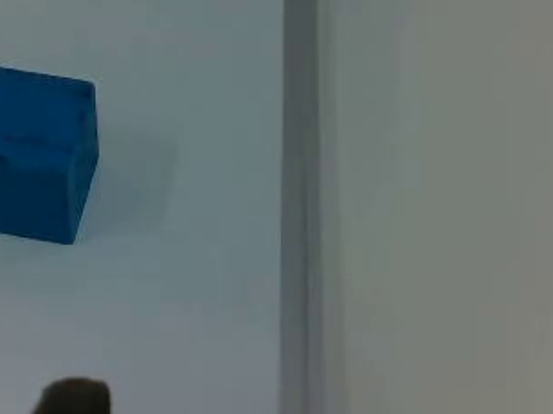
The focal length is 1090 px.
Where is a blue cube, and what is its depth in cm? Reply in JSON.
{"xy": [22, 148], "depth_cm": 42.5}
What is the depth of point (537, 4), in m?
0.562
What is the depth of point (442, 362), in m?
0.429
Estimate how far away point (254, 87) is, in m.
0.519
